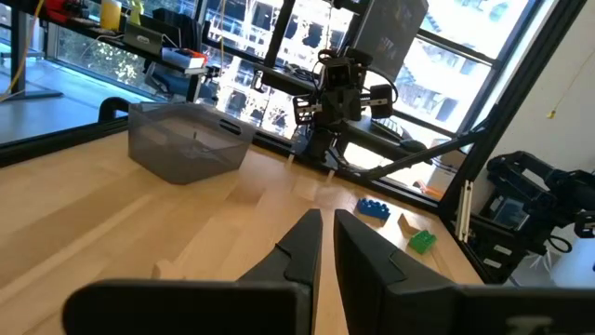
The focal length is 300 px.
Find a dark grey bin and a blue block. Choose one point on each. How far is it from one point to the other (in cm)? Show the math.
Dark grey bin: pixel (189, 140), depth ≈ 45.7 cm
Blue block: pixel (370, 207), depth ≈ 64.6 cm
Gap in the image plane ≈ 34.3 cm
Depth gap = 64.6 - 45.7 = 18.9 cm
Total distance = sqrt(gap in the image plane^2 + depth gap^2) = sqrt(34.3^2 + 18.9^2) = 39.2 cm
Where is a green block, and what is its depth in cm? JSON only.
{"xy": [422, 241], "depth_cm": 58.5}
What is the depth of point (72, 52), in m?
3.595
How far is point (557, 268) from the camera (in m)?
2.879
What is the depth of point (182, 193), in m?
0.463
